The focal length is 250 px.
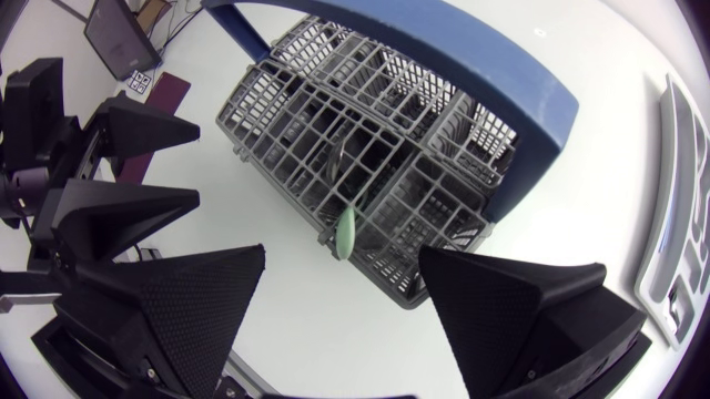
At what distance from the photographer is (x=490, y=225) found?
11.2 cm

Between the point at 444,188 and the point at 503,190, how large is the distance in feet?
0.162

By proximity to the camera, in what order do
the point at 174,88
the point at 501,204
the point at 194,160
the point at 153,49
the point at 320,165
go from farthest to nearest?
the point at 153,49 → the point at 174,88 → the point at 194,160 → the point at 320,165 → the point at 501,204

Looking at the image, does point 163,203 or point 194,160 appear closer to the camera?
point 163,203

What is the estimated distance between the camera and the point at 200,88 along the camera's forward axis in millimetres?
428

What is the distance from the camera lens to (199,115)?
15.83 inches

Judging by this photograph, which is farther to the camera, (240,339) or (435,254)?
(240,339)

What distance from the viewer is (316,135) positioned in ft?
0.552

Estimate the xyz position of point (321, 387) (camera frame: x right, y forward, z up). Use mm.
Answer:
(-28, 226, -235)

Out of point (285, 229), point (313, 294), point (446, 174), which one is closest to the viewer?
point (446, 174)

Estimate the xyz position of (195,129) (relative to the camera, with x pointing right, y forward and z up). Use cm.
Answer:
(-10.7, 15.5, 4.1)

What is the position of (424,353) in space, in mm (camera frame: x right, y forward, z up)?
(80, 205, -168)

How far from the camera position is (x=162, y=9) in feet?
2.937

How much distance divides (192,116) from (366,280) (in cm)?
42.6

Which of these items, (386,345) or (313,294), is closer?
(386,345)

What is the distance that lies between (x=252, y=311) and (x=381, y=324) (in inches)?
6.37

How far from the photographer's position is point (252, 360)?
26.0cm

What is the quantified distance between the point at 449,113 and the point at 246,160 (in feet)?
0.465

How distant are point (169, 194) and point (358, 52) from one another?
15.6cm

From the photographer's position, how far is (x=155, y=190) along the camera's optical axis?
9.7 cm

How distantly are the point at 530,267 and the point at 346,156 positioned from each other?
117 millimetres

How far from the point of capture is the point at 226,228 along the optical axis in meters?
0.316

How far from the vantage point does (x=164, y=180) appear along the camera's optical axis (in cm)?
40.0
